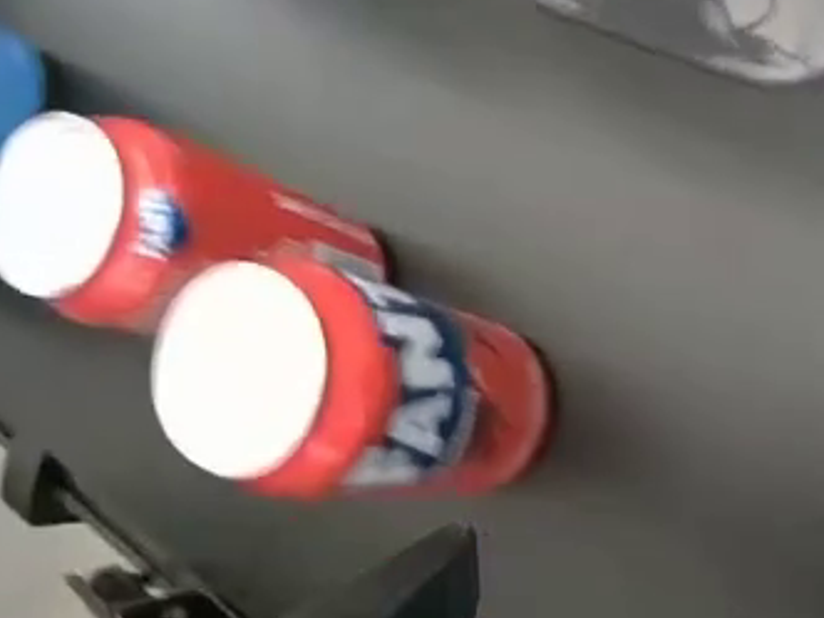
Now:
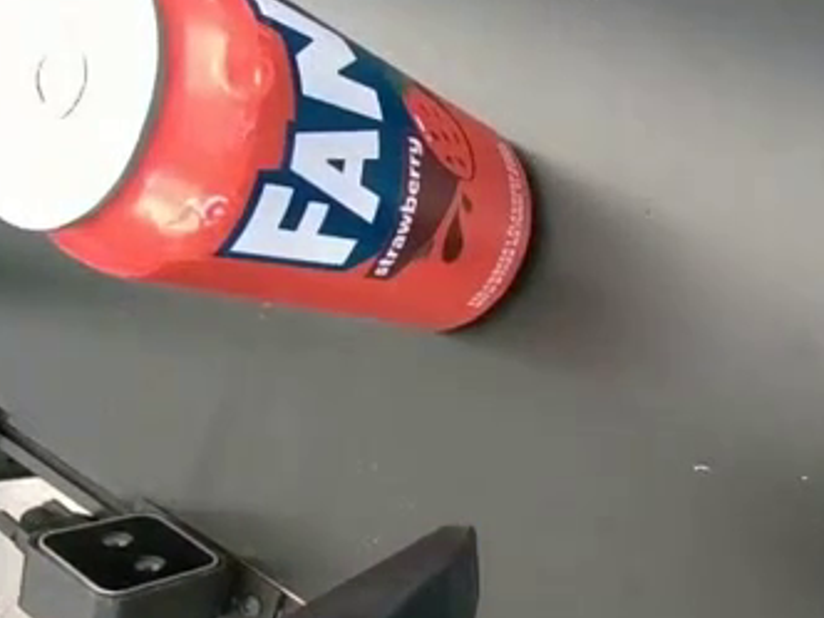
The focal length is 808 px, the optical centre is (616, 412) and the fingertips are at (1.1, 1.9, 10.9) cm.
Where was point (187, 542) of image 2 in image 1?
out of view
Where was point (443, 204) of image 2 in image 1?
[488, 429]
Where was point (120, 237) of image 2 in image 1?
[278, 480]
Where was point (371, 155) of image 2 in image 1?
[444, 414]
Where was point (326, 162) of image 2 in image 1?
[416, 426]
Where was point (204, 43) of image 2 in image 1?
[353, 361]
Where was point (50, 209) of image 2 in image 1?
[234, 463]
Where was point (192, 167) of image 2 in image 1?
[335, 443]
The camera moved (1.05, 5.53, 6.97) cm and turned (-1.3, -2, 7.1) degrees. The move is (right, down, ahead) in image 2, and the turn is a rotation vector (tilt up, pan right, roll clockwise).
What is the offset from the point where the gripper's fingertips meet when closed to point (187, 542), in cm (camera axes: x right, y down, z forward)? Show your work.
Match in image 1: out of view, so can't triangulate
Estimated depth ≈ 29.7 cm
Right of the camera = (x − centre x) × depth / focal length = (187 − 616) × 29.7 / 808 = -15.8 cm
Down from the camera = (y − centre y) × depth / focal length = (542 − 412) × 29.7 / 808 = 4.8 cm
From the fingertips = (right, down, depth) − fingertips = (-15.8, 4.8, 29.7) − (1.1, 1.9, 10.9) = (-16.9, 2.9, 18.8) cm
Is that point where the fingertips would close? no
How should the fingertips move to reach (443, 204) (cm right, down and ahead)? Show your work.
Match in image 1: (488, 429)
Lens distortion: small
With the camera's turn undone = (488, 429) rotated by (1.3, 2, -7.1) degrees = (519, 425)
Parallax in y = 425 − 204 = 221 px
Pixels from centre = 425 − 412 = 13 px
Depth = (focal length × move down − pixels from centre × move ahead) / parallax = (808 × 5.53 − 13 × 6.97) / 221 = (4468.24 − 90.61) / 221 = 4377.63 / 221 = 19.8 cm
Right of the camera = (x − centre x) × depth / focal length = (443 − 616) × 19.8 / 808 = -4.2 cm
Down from the camera = (y − centre y) × depth / focal length = (204 − 412) × 19.8 / 808 = -5.1 cm
From the fingertips = (right, down, depth) − fingertips = (-4.2, -5.1, 19.8) − (1.1, 1.9, 10.9) = (-5.3, -7.0, 8.9) cm
Is that point where the fingertips would close? no
